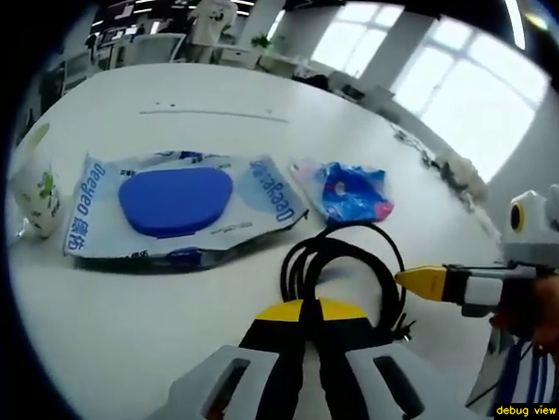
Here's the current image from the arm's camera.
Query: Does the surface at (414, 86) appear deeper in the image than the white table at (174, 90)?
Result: Yes.
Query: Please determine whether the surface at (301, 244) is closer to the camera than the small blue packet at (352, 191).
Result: Yes.
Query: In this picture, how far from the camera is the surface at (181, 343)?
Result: 9.0 cm.
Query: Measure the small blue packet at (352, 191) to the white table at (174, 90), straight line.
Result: 43.0 cm.
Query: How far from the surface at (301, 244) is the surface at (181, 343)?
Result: 12.1 cm.
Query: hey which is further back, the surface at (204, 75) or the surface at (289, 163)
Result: The surface at (204, 75).
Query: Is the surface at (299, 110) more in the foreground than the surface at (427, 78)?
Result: Yes.
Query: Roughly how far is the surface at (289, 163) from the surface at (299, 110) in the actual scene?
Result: 27.6 cm.
